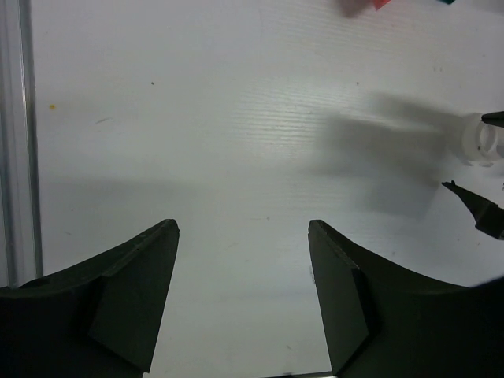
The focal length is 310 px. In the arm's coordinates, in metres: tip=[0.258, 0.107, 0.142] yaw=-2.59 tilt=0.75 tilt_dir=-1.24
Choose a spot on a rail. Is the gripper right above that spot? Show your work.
Rail: pixel (16, 142)
Where the gripper would land: (217, 186)
Gap right in the image ≈ -0.165 m
Gap up in the image ≈ 0.043 m
Image right, in the arm's axes = (cos(yaw), sin(yaw)) = (cos(-2.59), sin(-2.59)) = (-0.852, -0.524)
Image up, in the arm's axes = (-sin(yaw), cos(yaw)) = (0.524, -0.852)
Move = gap right * image right + gap up * image up = -0.165 * (-0.852, -0.524) + 0.043 * (0.524, -0.852) = (0.163, 0.050) m
Target = tip + move = (0.258, 0.107) + (0.163, 0.050) = (0.421, 0.157) m
Length of the move = sqrt(0.163^2 + 0.050^2) = 0.170 m
Lined up (within 0.02 m)? 0.170 >= 0.02, so no
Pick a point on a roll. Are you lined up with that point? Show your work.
Roll: pixel (480, 142)
Where the gripper would land: (217, 186)
Gap right in the image ≈ 0.288 m
Gap up in the image ≈ 0.040 m
Image right, in the arm's axes = (cos(yaw), sin(yaw)) = (cos(-2.59), sin(-2.59)) = (-0.852, -0.524)
Image up, in the arm's axes = (-sin(yaw), cos(yaw)) = (0.524, -0.852)
Move = gap right * image right + gap up * image up = 0.288 * (-0.852, -0.524) + 0.040 * (0.524, -0.852) = (-0.224, -0.185) m
Target = tip + move = (0.258, 0.107) + (-0.224, -0.185) = (0.034, -0.078) m
Length of the move = sqrt((-0.224)^2 + (-0.185)^2) = 0.291 m
Lined up (within 0.02 m)? 0.291 >= 0.02, so no
